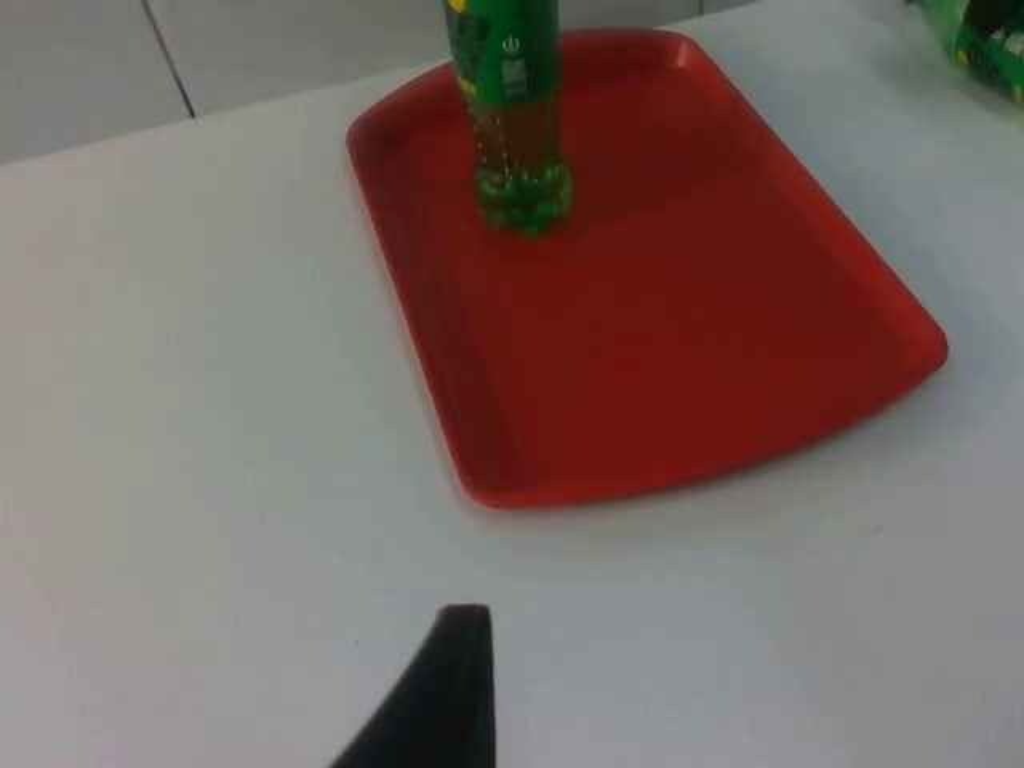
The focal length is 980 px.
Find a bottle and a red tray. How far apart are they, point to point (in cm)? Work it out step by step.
Bottle: at (503, 39), depth ≈ 48.9 cm
Red tray: at (706, 320), depth ≈ 53.8 cm
Gap across the image ≈ 17.5 cm
Depth gap = 53.8 − 48.9 = 4.9 cm
Total distance = √(gap across the image² + depth gap²) = √(17.5² + 4.9²) = 18.2 cm
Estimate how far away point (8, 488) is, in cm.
51.3
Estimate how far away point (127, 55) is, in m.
0.67
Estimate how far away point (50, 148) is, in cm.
70.0
